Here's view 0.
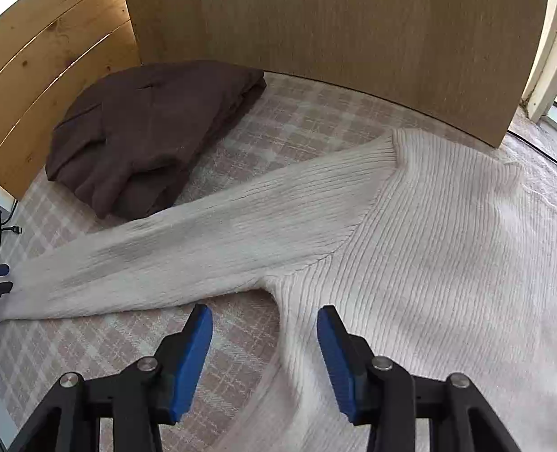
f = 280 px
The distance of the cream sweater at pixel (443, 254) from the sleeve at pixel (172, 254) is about 22.8 cm.
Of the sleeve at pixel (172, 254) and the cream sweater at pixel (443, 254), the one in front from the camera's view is the cream sweater.
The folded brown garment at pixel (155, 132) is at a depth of 23.6 cm.
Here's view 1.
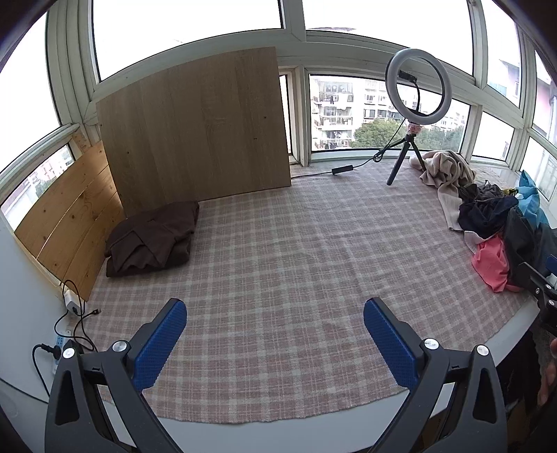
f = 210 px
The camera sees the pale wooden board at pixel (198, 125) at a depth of 47.0 cm.
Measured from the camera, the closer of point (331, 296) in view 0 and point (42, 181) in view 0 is point (331, 296) in view 0.
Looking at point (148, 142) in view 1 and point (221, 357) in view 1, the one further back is point (148, 142) in view 1.
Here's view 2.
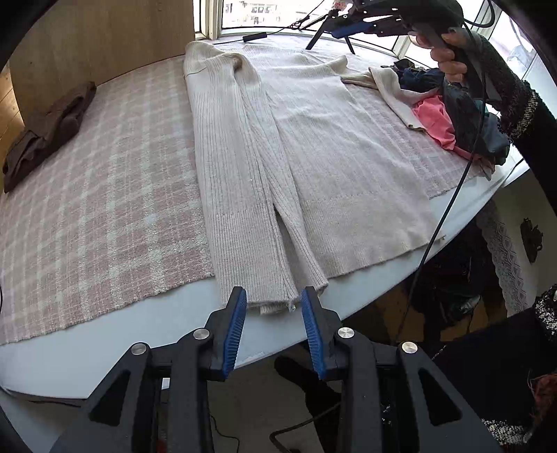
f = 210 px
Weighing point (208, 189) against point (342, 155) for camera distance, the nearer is point (208, 189).
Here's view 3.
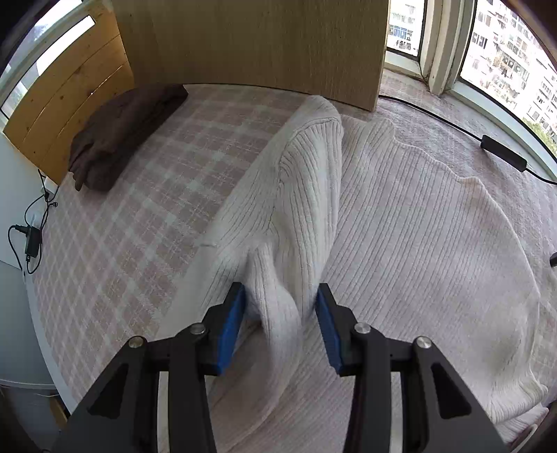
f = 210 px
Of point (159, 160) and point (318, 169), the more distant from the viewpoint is point (159, 160).
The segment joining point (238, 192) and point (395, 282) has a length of 13.6 cm.
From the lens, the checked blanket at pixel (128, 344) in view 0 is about 19.4 cm away.
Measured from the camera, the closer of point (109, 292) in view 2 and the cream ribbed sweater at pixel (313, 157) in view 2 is point (109, 292) in view 2.
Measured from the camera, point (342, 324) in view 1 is 30.8 cm away.
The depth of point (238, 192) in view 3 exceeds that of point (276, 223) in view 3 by 3.6 cm.
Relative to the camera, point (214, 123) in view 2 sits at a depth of 22.8 cm.
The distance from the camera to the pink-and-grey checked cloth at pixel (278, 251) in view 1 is 42.7 cm.
